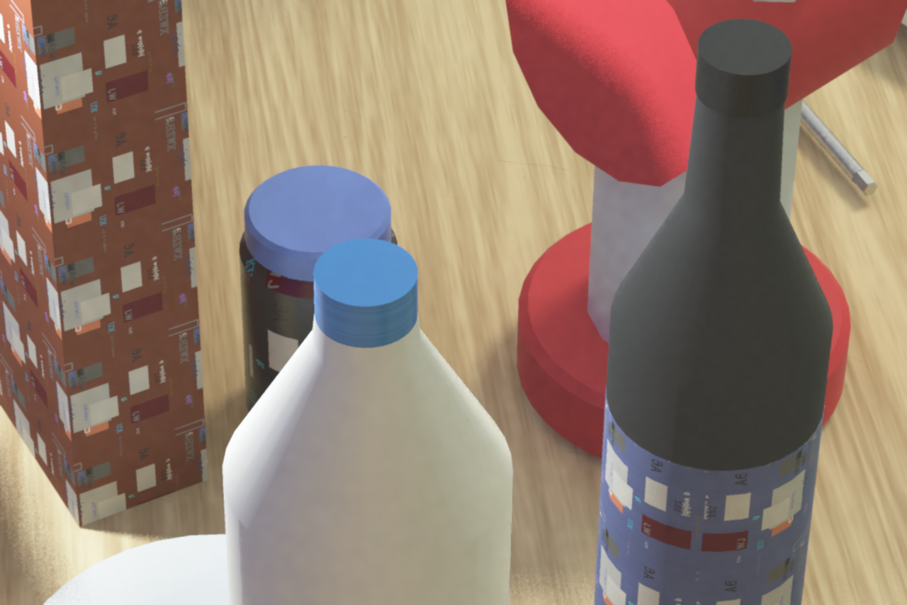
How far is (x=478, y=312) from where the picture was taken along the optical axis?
54.81 inches

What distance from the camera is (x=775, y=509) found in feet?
3.692

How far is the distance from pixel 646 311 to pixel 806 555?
135mm

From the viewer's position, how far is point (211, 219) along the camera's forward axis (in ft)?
4.714

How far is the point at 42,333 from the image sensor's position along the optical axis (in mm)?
1248

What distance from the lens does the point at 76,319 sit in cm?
122.3

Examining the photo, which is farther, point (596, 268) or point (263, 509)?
point (596, 268)

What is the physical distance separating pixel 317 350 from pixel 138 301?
0.301m

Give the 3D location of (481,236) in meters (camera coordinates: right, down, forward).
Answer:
(0.012, -0.029, 1.430)

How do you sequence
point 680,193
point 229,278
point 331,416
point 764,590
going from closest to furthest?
point 331,416 → point 764,590 → point 680,193 → point 229,278

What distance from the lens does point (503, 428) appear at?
4.388 ft

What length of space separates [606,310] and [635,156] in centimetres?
10.9

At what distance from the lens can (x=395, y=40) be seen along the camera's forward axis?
1538 mm

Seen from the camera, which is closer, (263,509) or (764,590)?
(263,509)

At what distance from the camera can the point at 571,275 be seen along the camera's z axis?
1.357 m

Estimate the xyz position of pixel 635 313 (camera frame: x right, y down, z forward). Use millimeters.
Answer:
(61, 4, 1092)

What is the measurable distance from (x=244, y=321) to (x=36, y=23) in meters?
0.211
